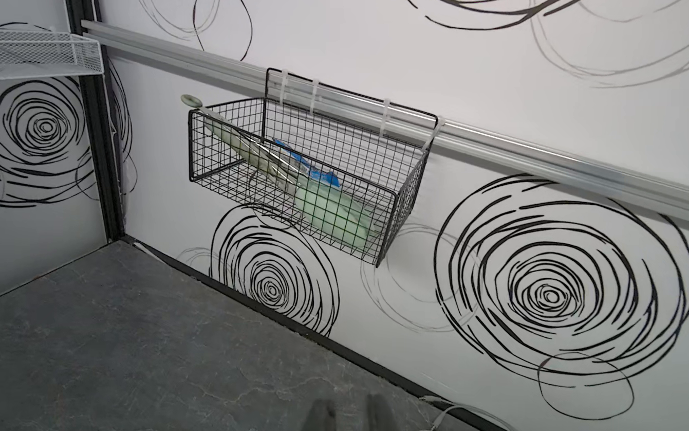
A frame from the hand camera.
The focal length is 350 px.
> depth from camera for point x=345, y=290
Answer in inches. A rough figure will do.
Around 26 in
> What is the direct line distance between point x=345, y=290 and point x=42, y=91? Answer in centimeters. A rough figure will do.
Around 66 cm
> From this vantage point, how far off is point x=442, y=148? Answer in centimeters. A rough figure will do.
Around 48 cm
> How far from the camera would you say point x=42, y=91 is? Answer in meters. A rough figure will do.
Around 0.64 m
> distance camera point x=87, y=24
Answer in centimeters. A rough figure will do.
Around 63 cm
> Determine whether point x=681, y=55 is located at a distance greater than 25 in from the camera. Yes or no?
No
